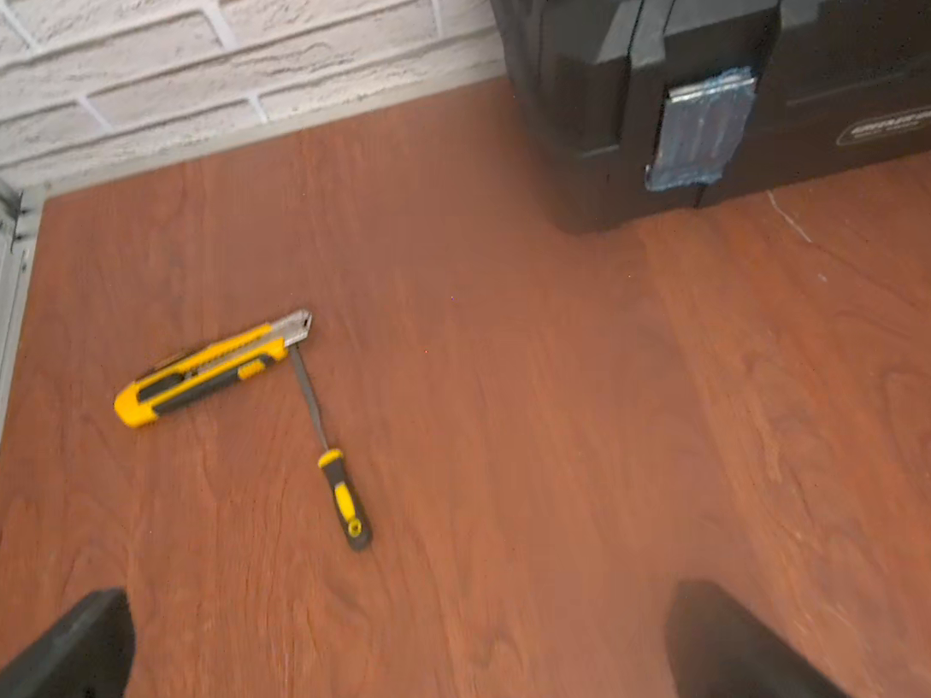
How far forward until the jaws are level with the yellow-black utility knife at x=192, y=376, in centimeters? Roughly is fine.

29 centimeters.

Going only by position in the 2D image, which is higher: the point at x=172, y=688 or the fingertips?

The fingertips.

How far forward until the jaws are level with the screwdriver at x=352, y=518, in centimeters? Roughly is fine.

20 centimeters.

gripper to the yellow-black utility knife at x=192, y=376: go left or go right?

Left.

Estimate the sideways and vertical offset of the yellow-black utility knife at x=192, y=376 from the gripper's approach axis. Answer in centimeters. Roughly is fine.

16 centimeters left, 17 centimeters down.

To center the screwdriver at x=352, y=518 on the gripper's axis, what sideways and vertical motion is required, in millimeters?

36 millimeters left, 215 millimeters down.

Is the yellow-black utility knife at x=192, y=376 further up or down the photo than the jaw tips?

Up.

